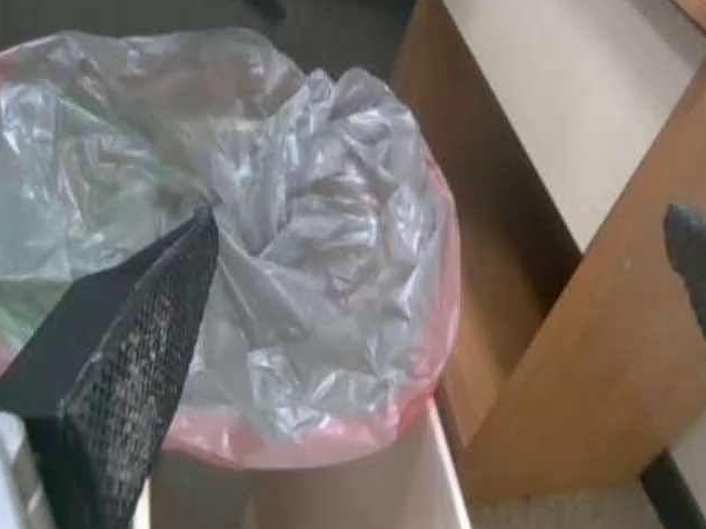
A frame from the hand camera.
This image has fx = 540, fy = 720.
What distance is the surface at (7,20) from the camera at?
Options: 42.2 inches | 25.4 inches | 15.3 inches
25.4 inches
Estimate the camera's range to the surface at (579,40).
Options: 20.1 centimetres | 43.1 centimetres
43.1 centimetres
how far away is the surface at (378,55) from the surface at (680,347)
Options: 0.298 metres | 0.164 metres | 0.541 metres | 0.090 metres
0.541 metres
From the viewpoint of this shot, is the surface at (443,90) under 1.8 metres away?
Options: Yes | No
Yes
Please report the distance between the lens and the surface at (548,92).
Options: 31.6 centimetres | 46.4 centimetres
46.4 centimetres
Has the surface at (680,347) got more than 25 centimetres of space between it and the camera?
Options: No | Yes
Yes
